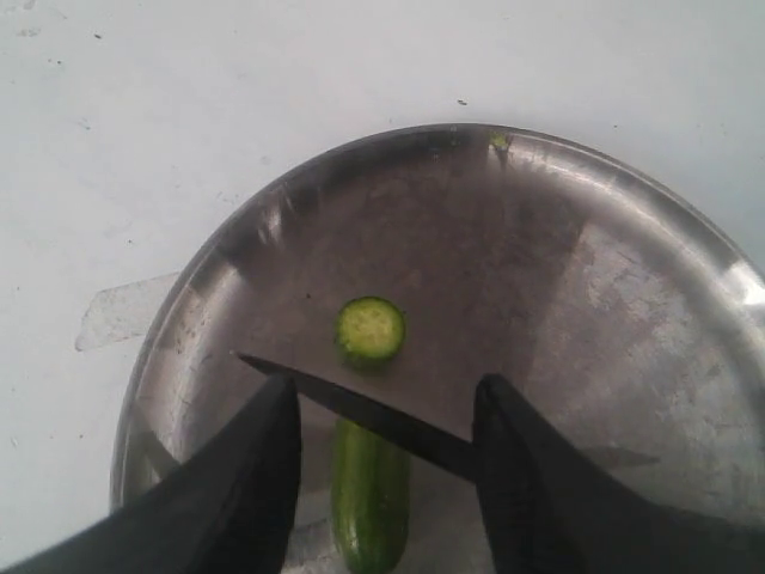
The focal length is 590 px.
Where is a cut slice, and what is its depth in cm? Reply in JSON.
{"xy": [372, 330], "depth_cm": 20.4}
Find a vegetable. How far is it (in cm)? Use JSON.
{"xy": [372, 516], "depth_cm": 16.8}
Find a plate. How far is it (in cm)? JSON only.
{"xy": [598, 299], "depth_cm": 24.1}
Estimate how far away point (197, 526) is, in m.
0.067
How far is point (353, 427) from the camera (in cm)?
18.5
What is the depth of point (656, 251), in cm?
25.1
